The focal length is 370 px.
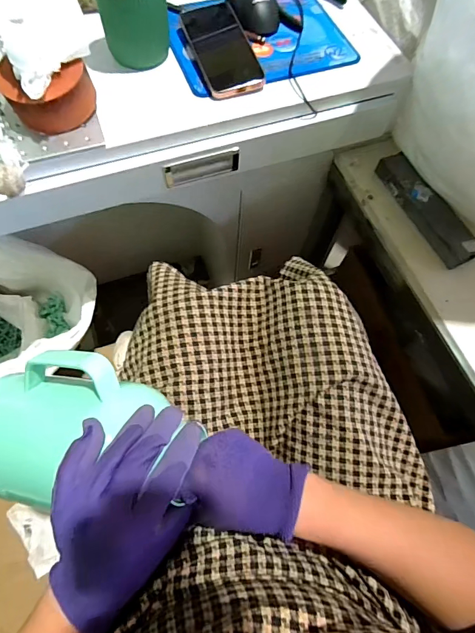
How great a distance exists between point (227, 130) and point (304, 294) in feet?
0.800

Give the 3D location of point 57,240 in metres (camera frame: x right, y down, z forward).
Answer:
(-0.441, -0.187, 0.903)

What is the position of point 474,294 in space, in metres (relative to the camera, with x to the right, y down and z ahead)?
(0.327, -0.031, 0.512)

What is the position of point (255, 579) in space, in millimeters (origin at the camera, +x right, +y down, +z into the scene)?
(16, 233, 339)

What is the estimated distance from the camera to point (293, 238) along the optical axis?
840 mm

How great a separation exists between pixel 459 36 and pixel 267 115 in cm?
22.3

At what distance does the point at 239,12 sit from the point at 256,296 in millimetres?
420

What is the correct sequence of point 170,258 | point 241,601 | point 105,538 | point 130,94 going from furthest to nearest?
point 170,258 > point 130,94 > point 241,601 > point 105,538

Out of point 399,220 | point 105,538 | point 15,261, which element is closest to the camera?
point 105,538

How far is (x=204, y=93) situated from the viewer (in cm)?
48.7

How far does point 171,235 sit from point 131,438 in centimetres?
76.2

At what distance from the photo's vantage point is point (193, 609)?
31.6 centimetres

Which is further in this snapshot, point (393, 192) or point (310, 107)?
point (393, 192)

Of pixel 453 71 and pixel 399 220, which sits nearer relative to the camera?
pixel 453 71

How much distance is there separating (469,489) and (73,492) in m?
0.485

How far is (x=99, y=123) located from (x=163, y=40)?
0.153 m

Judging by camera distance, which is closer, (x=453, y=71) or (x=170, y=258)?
(x=453, y=71)

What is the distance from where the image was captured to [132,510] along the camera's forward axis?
275mm

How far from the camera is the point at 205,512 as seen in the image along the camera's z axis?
13.35 inches

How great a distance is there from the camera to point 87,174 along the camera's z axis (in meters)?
0.467

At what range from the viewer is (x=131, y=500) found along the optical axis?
10.89 inches

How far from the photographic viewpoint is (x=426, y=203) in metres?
0.554

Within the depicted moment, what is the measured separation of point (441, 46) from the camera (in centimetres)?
40.3
